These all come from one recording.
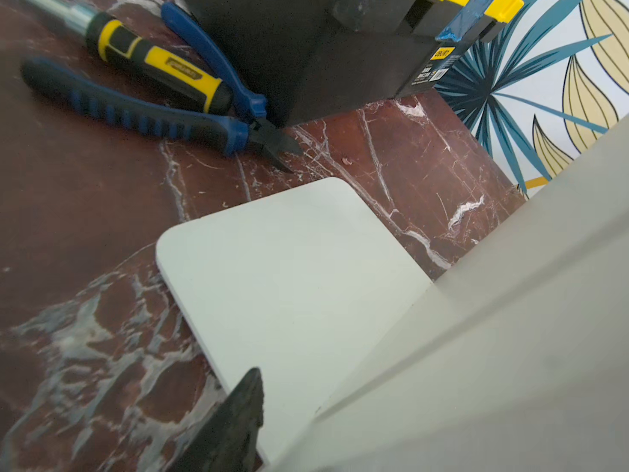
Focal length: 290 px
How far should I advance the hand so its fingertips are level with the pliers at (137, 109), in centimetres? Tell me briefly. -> Around 11.0 cm forward.
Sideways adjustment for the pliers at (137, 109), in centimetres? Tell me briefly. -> Probably 12.1 cm left.
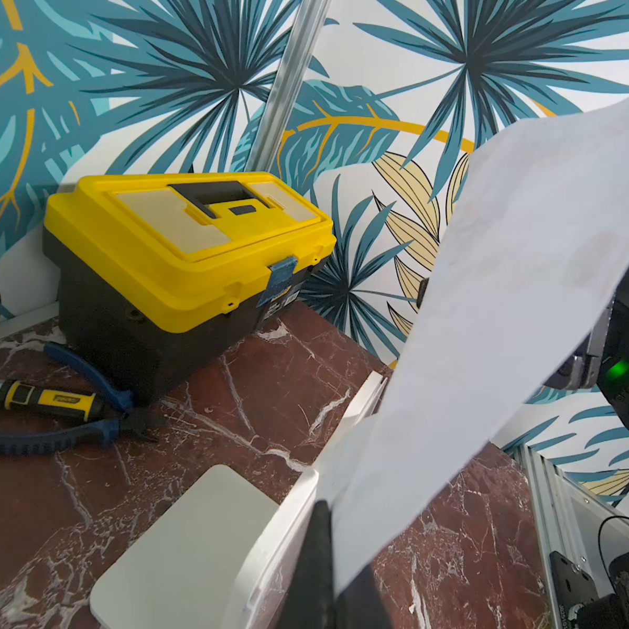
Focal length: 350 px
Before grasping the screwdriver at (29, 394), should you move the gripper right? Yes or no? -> no
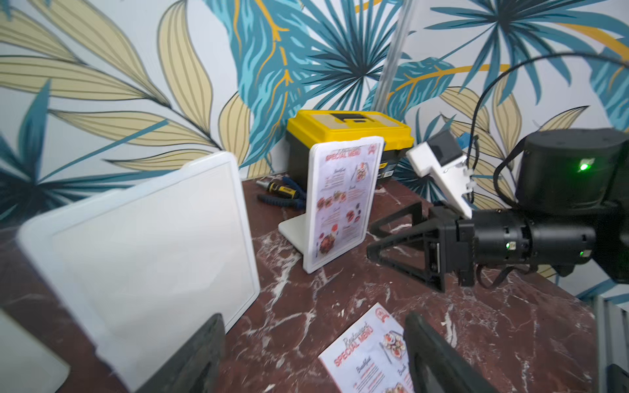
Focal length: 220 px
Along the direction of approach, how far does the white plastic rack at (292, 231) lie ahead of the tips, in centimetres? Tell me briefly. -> Around 32.4 cm forward.
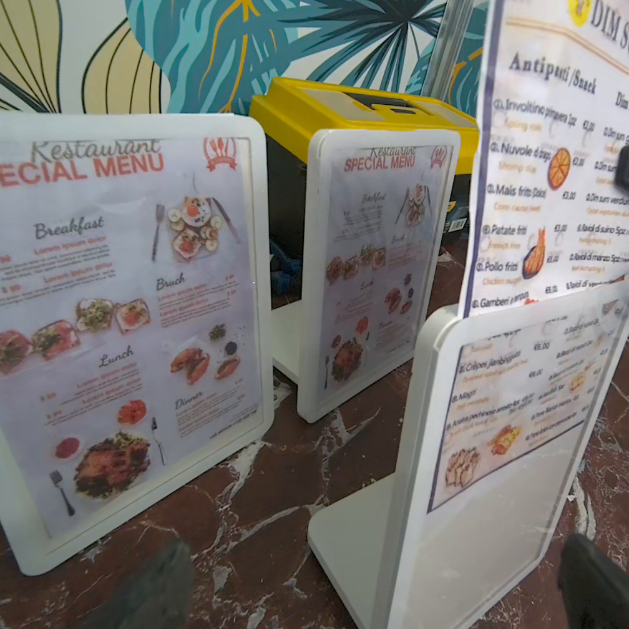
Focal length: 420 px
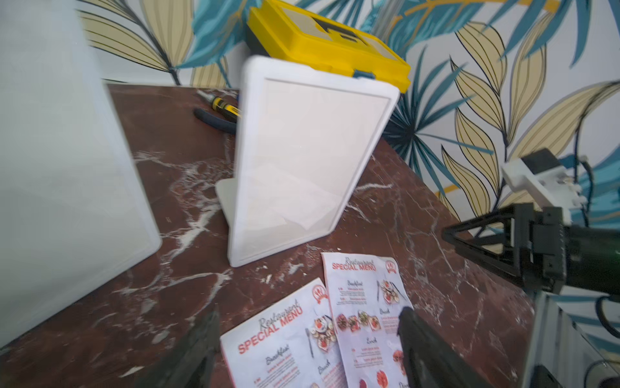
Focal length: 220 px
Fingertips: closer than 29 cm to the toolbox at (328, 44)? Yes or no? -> no
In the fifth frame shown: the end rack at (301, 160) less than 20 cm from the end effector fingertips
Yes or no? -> yes
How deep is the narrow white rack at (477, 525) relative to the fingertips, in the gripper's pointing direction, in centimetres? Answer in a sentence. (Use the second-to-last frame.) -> It's 9.1 cm.
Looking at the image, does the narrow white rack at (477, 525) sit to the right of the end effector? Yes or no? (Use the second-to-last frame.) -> yes
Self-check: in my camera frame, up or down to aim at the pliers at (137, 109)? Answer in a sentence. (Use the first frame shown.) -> Head up to aim at the pliers at (137, 109).
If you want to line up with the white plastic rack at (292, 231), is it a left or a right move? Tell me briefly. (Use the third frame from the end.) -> Left, that's it.
